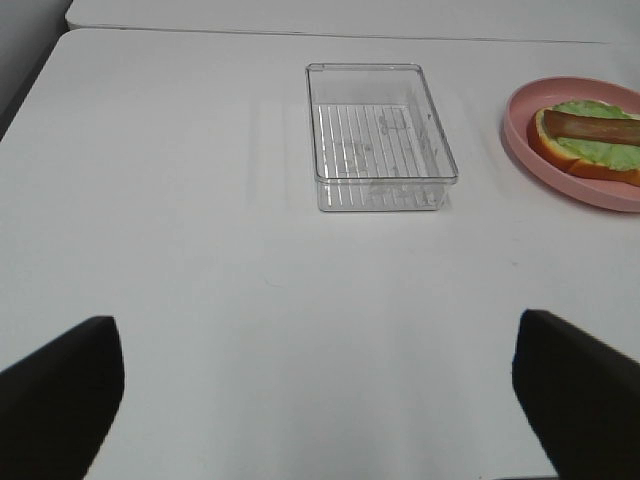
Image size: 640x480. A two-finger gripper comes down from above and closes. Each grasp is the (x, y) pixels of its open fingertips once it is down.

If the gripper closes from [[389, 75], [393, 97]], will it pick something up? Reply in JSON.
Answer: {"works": true}

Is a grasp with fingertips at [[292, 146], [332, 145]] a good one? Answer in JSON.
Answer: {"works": true}

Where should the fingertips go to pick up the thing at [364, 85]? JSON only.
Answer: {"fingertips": [[404, 136], [451, 137]]}

